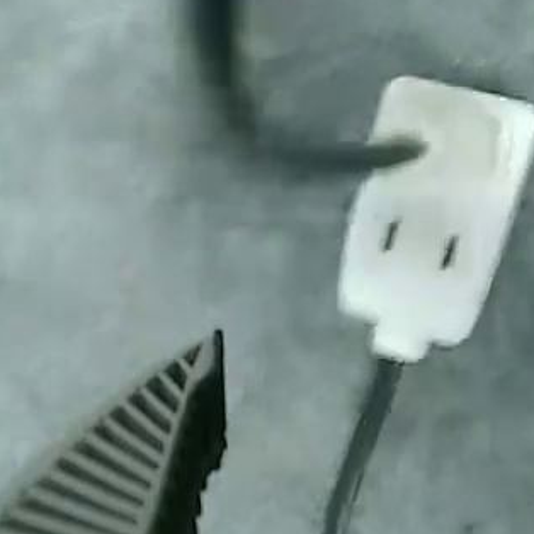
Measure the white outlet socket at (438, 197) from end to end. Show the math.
Real size ≈ 5.7 cm
Endpoints: (396, 359), (467, 89)
Size in the image = sqrt((467 - 396)^2 + (359 - 89)^2) = 279 px
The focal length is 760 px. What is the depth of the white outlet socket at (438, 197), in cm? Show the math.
Depth = focal length * real size / size in the image = 760 * 5.7 / 279 = 15.5 cm
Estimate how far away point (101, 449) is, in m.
0.095
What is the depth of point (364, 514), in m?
0.178
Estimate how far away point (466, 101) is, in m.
0.144
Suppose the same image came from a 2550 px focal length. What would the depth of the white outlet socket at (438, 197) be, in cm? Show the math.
Depth = focal length * real size / size in the image = 2550 * 5.7 / 279 = 52.1 cm
